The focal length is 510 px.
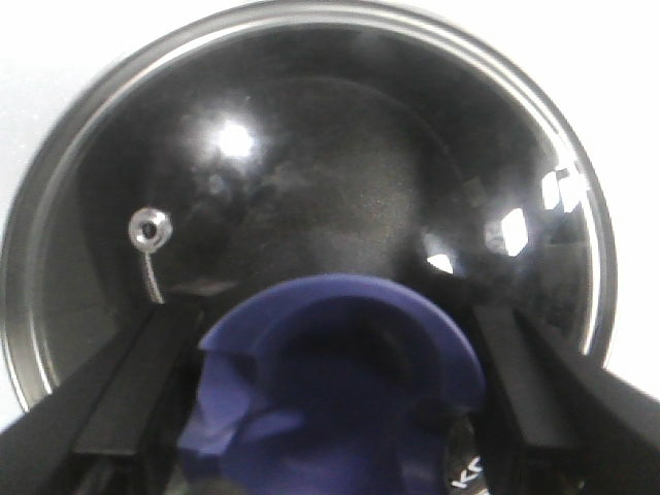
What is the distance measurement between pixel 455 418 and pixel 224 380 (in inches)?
1.69

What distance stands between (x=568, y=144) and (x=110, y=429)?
13.1 cm

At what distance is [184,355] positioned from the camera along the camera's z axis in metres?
0.10

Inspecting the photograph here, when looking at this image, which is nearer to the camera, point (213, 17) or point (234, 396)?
point (234, 396)

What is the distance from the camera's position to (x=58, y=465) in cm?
6.8

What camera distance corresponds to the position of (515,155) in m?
0.17

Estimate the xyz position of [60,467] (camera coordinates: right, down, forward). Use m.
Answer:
(-0.036, 0.032, 0.068)

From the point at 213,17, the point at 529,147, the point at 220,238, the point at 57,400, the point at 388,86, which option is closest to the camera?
the point at 57,400

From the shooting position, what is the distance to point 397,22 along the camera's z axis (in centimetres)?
13.4

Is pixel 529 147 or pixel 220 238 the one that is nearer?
pixel 529 147

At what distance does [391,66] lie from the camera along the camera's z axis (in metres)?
0.17

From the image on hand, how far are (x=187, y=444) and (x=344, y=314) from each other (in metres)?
0.04

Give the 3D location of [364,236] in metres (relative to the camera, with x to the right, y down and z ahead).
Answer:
(0.014, 0.004, 0.214)

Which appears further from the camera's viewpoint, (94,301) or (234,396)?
(94,301)

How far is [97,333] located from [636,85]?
0.24 m

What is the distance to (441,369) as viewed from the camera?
3.64 inches

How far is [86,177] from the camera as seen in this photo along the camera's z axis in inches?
5.66

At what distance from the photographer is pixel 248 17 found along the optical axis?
0.414ft

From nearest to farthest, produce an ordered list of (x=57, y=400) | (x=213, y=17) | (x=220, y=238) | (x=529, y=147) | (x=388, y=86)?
1. (x=57, y=400)
2. (x=213, y=17)
3. (x=529, y=147)
4. (x=388, y=86)
5. (x=220, y=238)

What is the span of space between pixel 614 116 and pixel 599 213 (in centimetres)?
10.8

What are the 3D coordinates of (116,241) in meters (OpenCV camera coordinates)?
(-0.076, 0.005, 0.182)

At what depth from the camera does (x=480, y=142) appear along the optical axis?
18.4 cm

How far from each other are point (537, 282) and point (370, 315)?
104 mm
